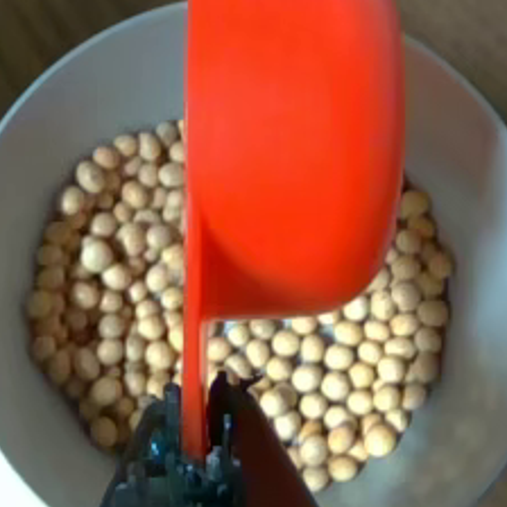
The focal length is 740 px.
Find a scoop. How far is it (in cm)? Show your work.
Pixel: (295, 55)
Edges: (185, 190), (396, 192)
Size in the image = sqrt((396 - 185)^2 + (192 - 190)^2) = 211 px
True size: about 2.8 cm
Depth = focal length * true size / size in the image = 740 * 2.8 / 211 = 9.8 cm
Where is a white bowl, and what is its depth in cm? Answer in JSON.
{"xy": [109, 91], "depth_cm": 17.5}
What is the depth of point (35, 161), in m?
0.170
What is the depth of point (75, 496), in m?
0.144
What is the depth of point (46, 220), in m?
0.179
